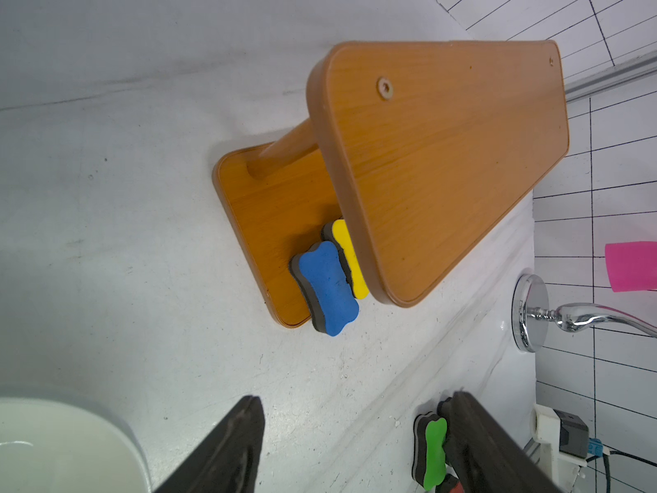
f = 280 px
From the camera's viewpoint, the farther of the point at x=65, y=134 and the point at x=586, y=50 is the point at x=586, y=50.
The segment joining the point at x=65, y=134 and the point at x=616, y=302 has a length of 833 mm.
The depth gap between the point at x=80, y=208 and the farther point at x=629, y=36 is 279 mm.
The range offset of the point at x=616, y=302 beyond the point at x=151, y=367 is 340 mm.
